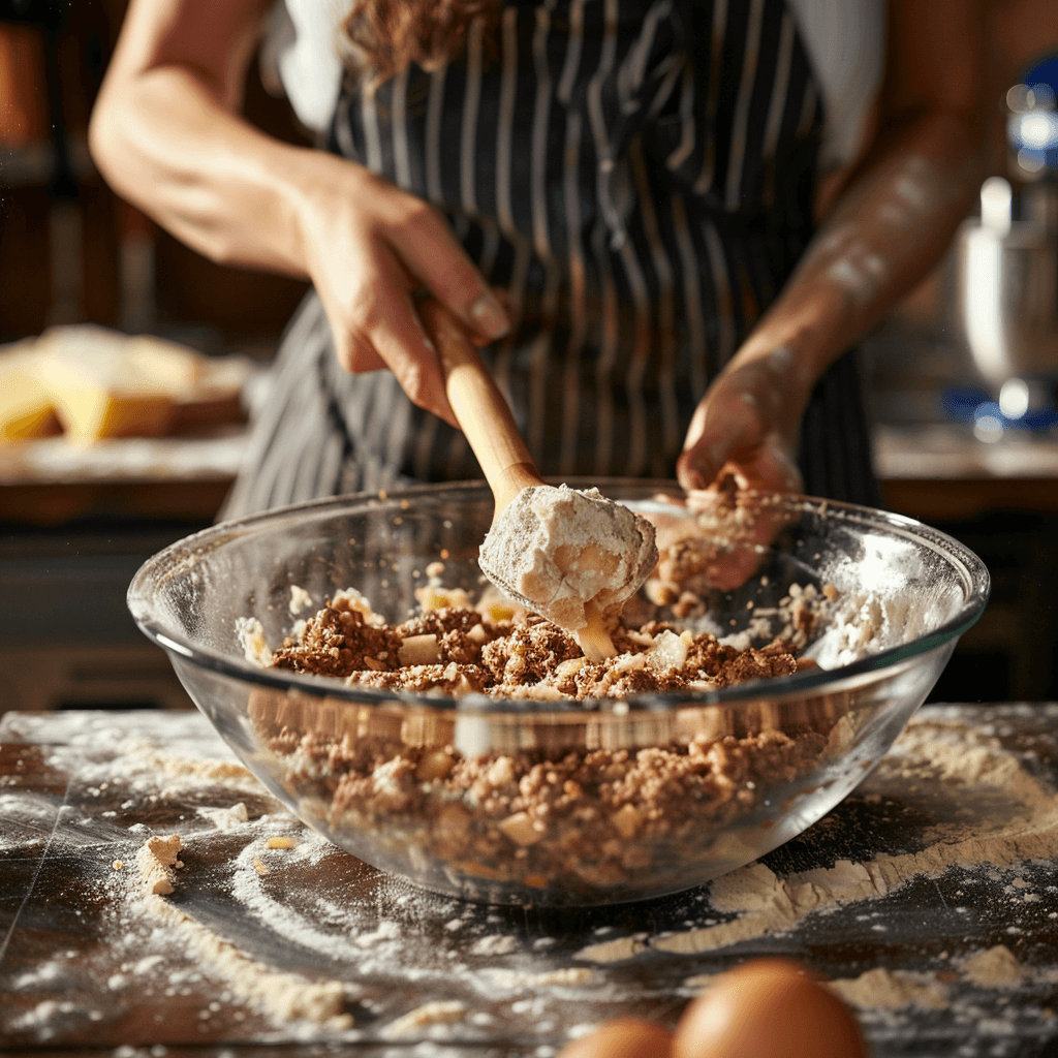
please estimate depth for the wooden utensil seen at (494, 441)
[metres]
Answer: 0.791
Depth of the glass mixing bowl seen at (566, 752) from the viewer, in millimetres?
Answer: 626
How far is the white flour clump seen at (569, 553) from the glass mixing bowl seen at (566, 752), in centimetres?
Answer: 12.2
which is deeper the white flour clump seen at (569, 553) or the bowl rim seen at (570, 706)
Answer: white flour clump
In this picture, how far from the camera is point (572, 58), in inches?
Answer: 40.8
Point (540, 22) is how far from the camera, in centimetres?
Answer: 102.7
